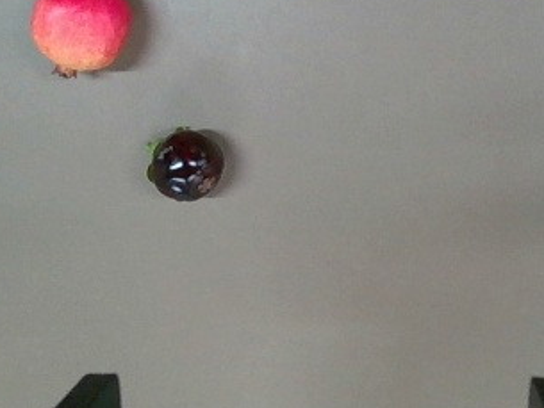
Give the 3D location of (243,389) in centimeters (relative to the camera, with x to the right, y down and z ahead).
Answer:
(-2.5, 17.8, 69.3)

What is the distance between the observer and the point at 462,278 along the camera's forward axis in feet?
2.049

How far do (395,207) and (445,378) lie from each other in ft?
0.575

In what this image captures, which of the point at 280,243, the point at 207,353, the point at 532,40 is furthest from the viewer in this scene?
the point at 207,353

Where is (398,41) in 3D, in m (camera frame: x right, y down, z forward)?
(0.109, -0.139, 0.577)

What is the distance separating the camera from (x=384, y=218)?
0.622 metres

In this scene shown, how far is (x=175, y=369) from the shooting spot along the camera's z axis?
0.700 metres

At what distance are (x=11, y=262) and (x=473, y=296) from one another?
0.436m

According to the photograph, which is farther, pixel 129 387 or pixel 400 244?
pixel 129 387

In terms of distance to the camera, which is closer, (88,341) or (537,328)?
(537,328)

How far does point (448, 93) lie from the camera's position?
0.582 m

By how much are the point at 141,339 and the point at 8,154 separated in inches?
8.39

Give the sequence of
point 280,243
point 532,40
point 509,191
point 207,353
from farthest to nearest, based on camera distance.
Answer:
point 207,353
point 280,243
point 509,191
point 532,40

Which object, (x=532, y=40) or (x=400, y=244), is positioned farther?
(x=400, y=244)

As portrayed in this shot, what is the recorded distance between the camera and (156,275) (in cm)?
67.6

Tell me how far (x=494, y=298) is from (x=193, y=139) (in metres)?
0.307

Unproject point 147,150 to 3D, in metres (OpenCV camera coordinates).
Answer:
(-0.110, -0.049, 0.643)

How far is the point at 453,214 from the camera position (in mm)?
610

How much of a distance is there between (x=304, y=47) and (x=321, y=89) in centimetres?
4.0

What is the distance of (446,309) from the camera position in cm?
63.5

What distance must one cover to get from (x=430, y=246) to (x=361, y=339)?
0.369 ft

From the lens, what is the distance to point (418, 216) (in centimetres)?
61.6

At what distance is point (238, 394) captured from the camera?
696 millimetres
